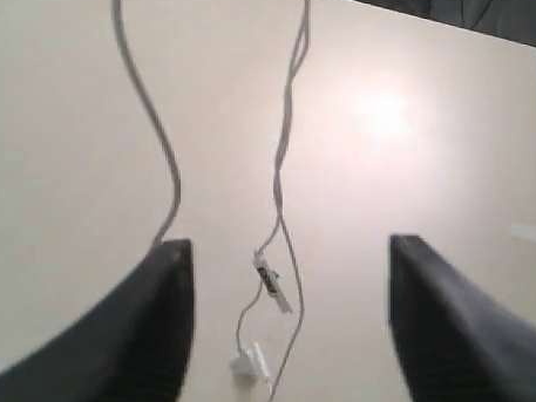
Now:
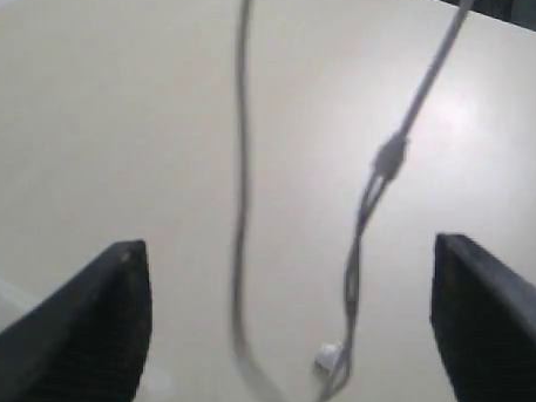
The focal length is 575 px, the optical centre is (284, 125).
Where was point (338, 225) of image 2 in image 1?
[262, 231]
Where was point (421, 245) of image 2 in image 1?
[343, 241]
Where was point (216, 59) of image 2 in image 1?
[131, 75]
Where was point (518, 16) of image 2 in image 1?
[437, 7]
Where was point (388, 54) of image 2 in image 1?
[305, 57]
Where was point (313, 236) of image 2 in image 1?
[237, 244]
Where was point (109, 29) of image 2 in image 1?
[16, 54]
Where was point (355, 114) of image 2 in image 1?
[275, 119]
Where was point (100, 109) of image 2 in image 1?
[9, 138]
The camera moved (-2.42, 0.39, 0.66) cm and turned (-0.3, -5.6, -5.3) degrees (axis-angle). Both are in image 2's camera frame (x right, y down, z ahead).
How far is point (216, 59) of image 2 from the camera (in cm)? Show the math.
Match in image 1: (131, 75)
Lens distortion: small
Corrected for the turn = (131, 75) rotated by (0.3, 5.6, 5.3) degrees = (195, 62)
Parallax in x = 195 - 216 = -21 px
Pixels from centre = 195 - 284 = -89 px
Depth = (focal length * move right - pixels from centre * move ahead) / parallax = (575 * (-2.42) - (-89) * 0.66) / (-21) = (-1391.5 - (-58.74)) / (-21) = -1332.76 / (-21) = 63.5 cm
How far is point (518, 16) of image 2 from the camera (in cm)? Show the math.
Match in image 1: (437, 7)
Lens distortion: small
Corrected for the turn = (437, 7) rotated by (0.3, 5.6, 5.3) degrees = (510, 18)
Parallax in x = 510 - 518 = -8 px, too small to triangulate
Depth ≈ 215.4 cm
